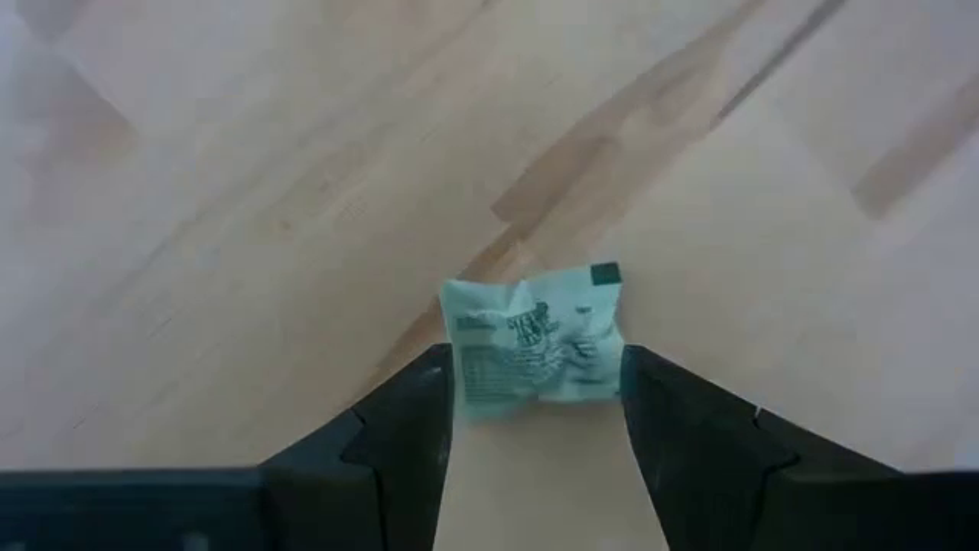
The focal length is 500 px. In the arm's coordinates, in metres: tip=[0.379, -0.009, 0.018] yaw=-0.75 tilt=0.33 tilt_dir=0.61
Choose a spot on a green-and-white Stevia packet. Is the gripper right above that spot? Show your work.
Green-and-white Stevia packet: pixel (536, 337)
Going straight down, the gripper lands at: (530, 355)
Error right in the image: about 0.002 m
Error up in the image: about 0.005 m
Image right, in the arm's axes = (cos(yaw), sin(yaw)) = (cos(-0.75), sin(-0.75)) = (0.732, -0.682)
Image up, in the arm's axes = (-sin(yaw), cos(yaw)) = (0.682, 0.732)
Move = error right * image right + error up * image up = 0.002 * (0.732, -0.682) + 0.005 * (0.682, 0.732) = (0.005, 0.002) m
Goal = tip + move = (0.379, -0.009) + (0.005, 0.002) = (0.384, -0.007) m
Length of the move = sqrt(0.005^2 + 0.002^2) = 0.005 m
Lined up (within 0.02 m)? 0.005 < 0.02, so yes
